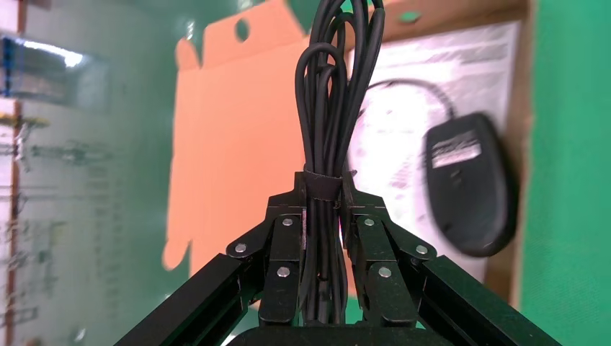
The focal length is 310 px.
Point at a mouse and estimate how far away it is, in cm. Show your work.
Pixel: (472, 187)
Edge pixels: (444, 123), (495, 253)
Apparent size = √((495 − 444)² + (253 − 123)²) = 140 px
Real size ≈ 9.7 cm
Depth = focal length × real size / apparent size = 310 × 9.7 / 140 = 21.5 cm
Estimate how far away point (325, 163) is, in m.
0.153
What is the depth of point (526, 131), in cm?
21.3
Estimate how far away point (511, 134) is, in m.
0.218
